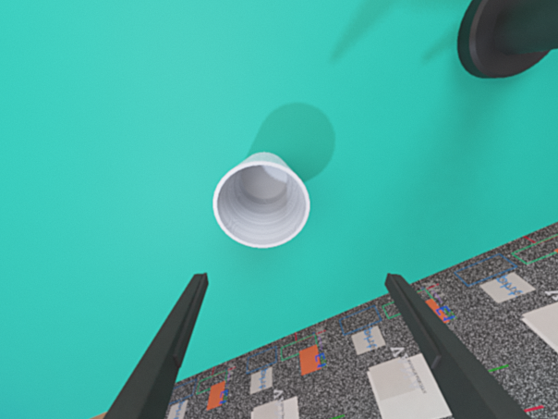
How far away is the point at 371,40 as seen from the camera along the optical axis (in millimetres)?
239

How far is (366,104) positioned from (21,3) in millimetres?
348

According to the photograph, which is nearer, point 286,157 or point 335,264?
point 286,157

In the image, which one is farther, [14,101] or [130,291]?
[130,291]

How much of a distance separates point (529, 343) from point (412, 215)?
1.192 feet

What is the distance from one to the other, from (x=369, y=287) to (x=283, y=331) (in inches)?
6.95

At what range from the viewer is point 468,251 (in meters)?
0.362

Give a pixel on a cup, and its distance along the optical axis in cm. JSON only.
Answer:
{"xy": [261, 202], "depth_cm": 30.2}

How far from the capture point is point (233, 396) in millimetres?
664

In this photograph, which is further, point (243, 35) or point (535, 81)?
point (535, 81)

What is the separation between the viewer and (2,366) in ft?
1.521

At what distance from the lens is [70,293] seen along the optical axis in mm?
380

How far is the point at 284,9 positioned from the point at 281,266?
0.311 m

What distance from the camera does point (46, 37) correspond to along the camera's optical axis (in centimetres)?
22.8

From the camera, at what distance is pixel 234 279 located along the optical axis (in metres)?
0.375

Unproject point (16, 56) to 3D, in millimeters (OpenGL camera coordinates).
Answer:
(-266, 154, -235)

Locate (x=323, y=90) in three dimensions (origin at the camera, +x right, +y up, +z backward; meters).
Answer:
(0.048, 0.129, -0.258)

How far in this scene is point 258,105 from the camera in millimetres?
262
